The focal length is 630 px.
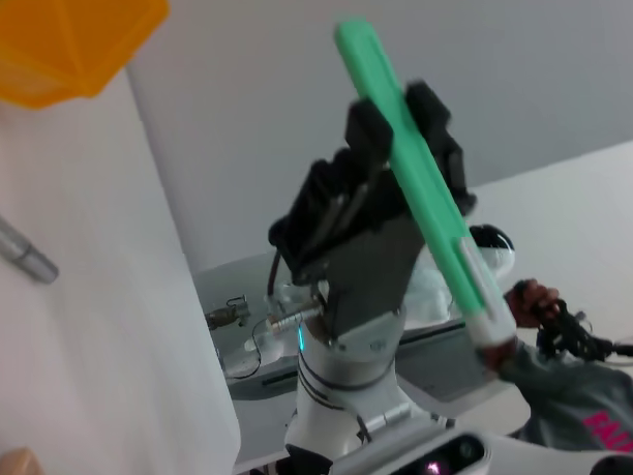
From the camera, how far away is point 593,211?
98.22 inches

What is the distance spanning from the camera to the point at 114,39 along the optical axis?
37.6 centimetres

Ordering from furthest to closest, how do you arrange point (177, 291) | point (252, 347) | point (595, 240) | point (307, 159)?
point (595, 240) > point (252, 347) > point (307, 159) > point (177, 291)

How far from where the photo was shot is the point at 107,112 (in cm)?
59.3

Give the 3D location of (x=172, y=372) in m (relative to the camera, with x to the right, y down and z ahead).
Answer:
(-0.127, 0.118, 0.554)

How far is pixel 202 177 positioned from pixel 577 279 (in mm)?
2173

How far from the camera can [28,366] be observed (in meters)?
0.34

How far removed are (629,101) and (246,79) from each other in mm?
425

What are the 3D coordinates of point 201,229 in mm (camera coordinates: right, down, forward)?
(-134, -10, 729)

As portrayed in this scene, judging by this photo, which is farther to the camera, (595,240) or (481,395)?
(595,240)

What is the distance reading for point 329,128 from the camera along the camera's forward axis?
0.71m

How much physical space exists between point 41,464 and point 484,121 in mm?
564

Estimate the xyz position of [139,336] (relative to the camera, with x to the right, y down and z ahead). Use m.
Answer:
(-0.142, 0.080, 0.506)

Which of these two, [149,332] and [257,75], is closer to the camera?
[149,332]

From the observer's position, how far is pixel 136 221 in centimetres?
58.1

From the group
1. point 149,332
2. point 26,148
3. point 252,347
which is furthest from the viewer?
point 252,347

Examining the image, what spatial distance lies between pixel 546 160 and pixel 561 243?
193.5 cm

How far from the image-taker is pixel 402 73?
70.3 cm

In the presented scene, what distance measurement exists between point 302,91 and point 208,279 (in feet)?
6.15

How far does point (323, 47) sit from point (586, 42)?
0.944 ft

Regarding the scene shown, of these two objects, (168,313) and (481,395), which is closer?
(168,313)

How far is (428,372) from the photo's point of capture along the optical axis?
77.91 inches

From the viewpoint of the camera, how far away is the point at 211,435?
60.7 cm
